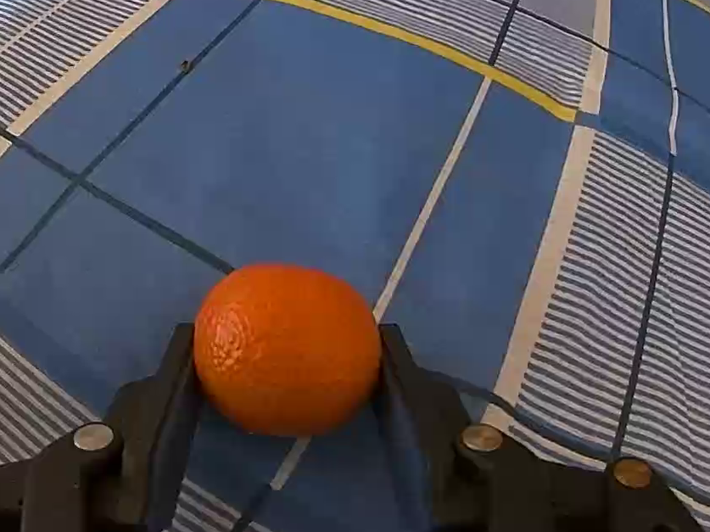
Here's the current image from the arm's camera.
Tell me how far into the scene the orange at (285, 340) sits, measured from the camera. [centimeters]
9.3cm

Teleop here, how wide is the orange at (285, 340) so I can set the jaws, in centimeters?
3.6cm

